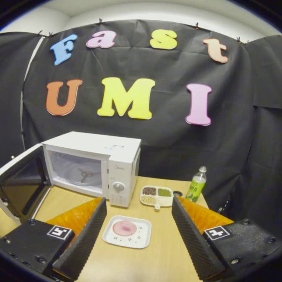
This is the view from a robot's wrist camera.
**Question:** I need to know if the food located at [124, 227] is closer than 40 inches to the camera.
**Answer:** yes

**Question:** I'm wondering how far the white tray located at [141, 242] is from pixel [194, 117].
**Answer:** 31.2 inches

**Question:** Has the white microwave oven located at [95, 165] got more than 44 inches of space between it and the camera?
**Answer:** no

**Question:** Which one is more in the foreground, the white tray located at [141, 242] or pixel [194, 117]?
**Answer:** the white tray located at [141, 242]

